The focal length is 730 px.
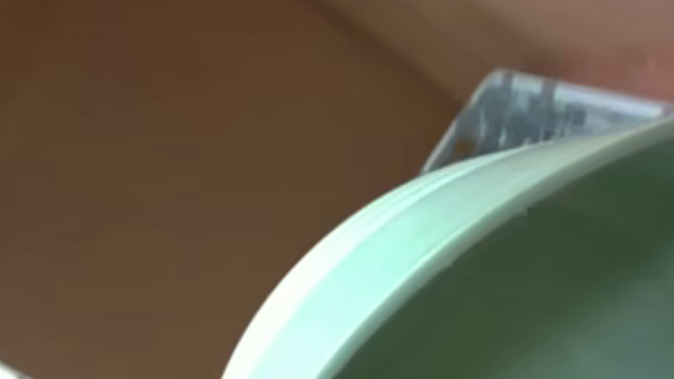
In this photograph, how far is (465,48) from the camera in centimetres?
103.5

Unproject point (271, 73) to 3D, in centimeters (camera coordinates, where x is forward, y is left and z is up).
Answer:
(103.2, 9.4, 16.0)

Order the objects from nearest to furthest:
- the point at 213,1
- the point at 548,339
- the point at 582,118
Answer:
the point at 548,339, the point at 582,118, the point at 213,1

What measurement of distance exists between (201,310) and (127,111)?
304 millimetres

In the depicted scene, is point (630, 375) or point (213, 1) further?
point (213, 1)

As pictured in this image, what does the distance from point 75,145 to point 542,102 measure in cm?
59.7

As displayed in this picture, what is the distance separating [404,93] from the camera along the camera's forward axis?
1.07 metres

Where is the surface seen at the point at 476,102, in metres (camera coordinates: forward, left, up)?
(0.860, -0.148, 0.093)

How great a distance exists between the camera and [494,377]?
0.13m

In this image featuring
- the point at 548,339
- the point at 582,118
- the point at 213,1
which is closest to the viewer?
the point at 548,339

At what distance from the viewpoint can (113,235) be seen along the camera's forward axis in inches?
39.64

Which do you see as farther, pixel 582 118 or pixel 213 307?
pixel 213 307

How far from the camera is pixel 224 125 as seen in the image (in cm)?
102.5

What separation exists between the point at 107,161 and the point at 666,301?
0.94 metres

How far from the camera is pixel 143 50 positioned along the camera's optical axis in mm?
988

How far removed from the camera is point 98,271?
1008 millimetres

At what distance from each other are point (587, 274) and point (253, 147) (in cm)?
92.7

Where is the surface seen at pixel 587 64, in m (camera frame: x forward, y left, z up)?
(0.879, -0.266, 0.134)

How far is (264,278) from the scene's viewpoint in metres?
1.06

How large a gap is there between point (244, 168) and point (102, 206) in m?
0.21

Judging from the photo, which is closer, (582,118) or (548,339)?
(548,339)

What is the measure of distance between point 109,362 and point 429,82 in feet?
2.00

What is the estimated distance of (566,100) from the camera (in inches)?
28.35
